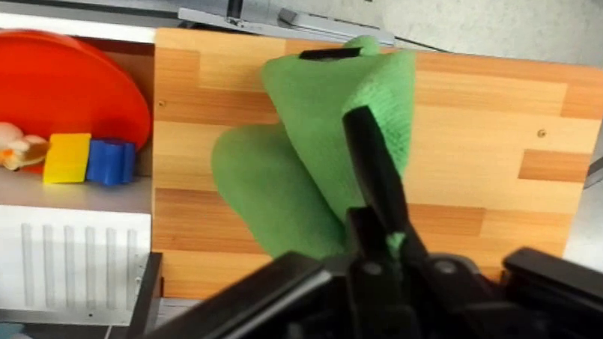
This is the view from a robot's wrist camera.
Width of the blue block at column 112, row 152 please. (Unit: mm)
43 mm wide.
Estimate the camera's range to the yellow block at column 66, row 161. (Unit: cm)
53.8 cm, roughly.
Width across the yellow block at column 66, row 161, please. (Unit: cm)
The yellow block at column 66, row 161: about 3.9 cm.
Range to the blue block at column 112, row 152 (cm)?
Approximately 52.9 cm.
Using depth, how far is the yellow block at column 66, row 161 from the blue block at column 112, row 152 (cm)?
That's roughly 4.9 cm.
